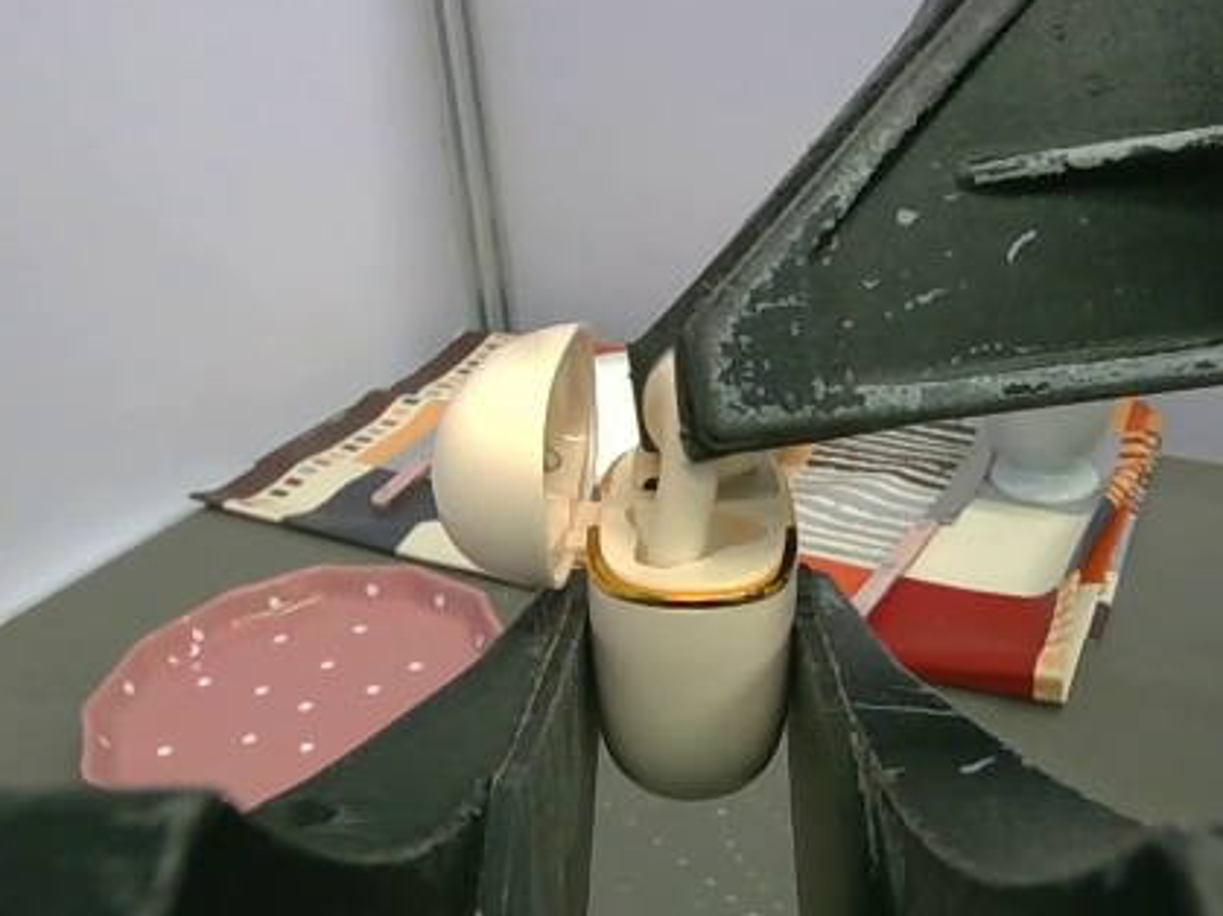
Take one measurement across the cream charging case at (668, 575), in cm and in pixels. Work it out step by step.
True span: about 5.0 cm
Edges: (502, 350), (781, 728)
Span in the image = sqrt((781 - 502)^2 + (728 - 350)^2) = 470 px
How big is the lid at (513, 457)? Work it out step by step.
True span: about 2.6 cm
Edges: (513, 339), (513, 581)
Span in the image = 581 - 339 = 242 px
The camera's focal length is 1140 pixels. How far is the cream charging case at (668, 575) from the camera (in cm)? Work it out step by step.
Distance = focal length * true span / span in the image = 1140 * 5.0 / 470 = 12.1 cm
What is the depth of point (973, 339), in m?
0.11
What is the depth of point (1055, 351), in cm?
11.2
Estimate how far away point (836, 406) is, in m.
0.11
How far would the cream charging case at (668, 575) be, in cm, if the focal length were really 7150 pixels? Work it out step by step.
Distance = focal length * true span / span in the image = 7150 * 5.0 / 470 = 76.1 cm
